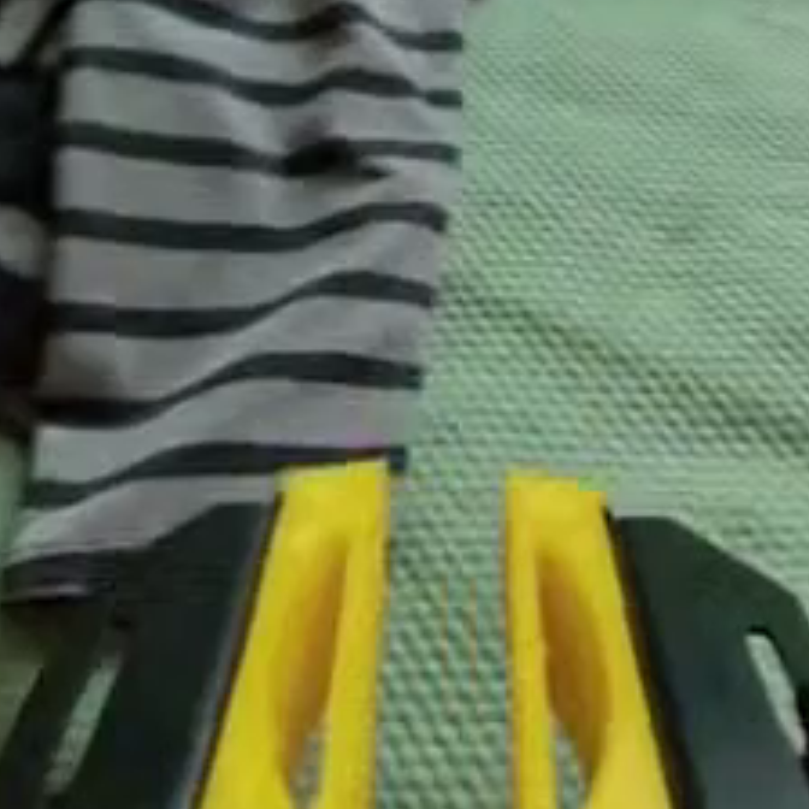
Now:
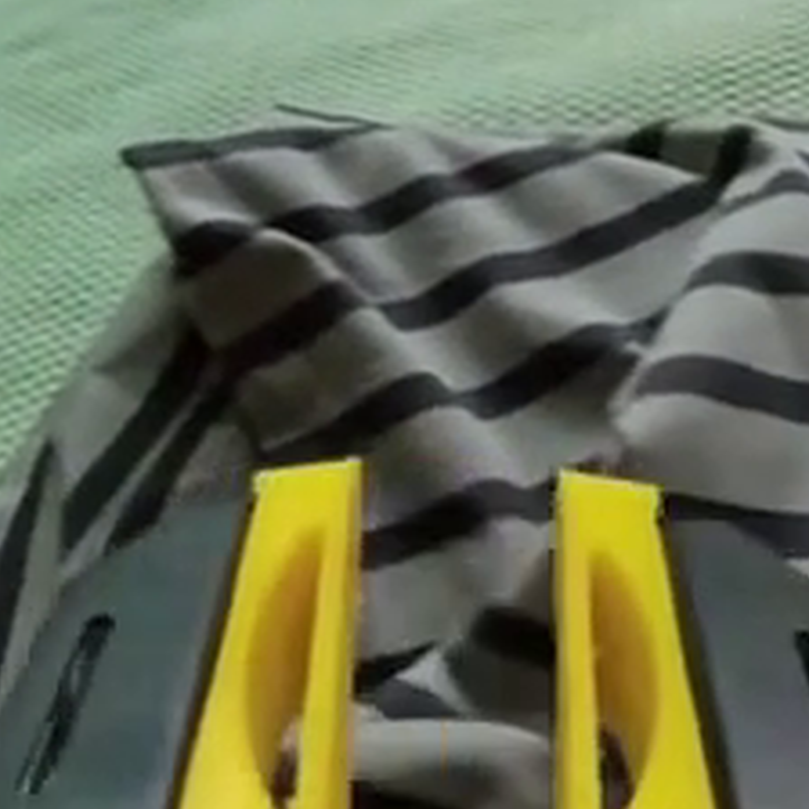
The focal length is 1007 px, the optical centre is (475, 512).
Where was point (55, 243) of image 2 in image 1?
[684, 24]
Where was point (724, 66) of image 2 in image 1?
out of view
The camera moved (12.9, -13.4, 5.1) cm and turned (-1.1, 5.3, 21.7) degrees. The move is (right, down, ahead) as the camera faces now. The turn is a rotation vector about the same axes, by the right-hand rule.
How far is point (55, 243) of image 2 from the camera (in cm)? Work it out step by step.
Same point in image 1: (684, 24)
Lens distortion: too large to triangulate
Depth by eye ≈ 36.3 cm
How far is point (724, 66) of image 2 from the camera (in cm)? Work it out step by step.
Same point in image 1: out of view, so can't triangulate
Depth by eye ≈ 34.3 cm
